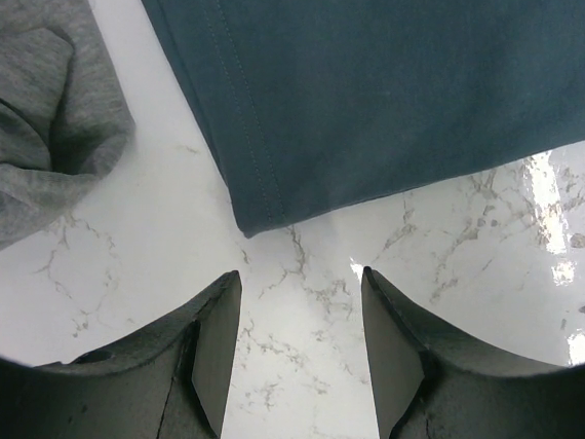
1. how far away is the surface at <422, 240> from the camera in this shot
about 17.7 cm
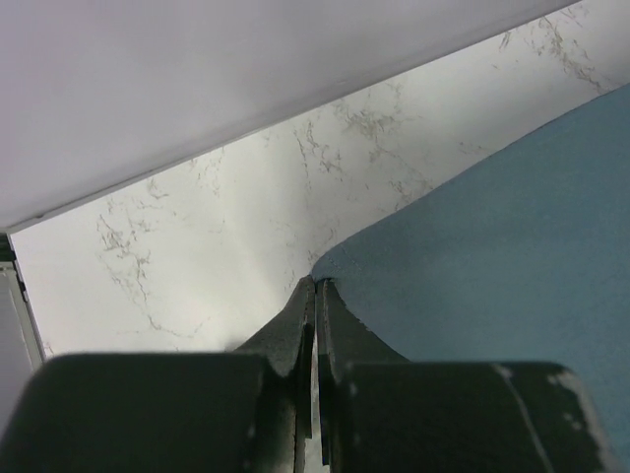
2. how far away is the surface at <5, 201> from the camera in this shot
about 29.1 cm
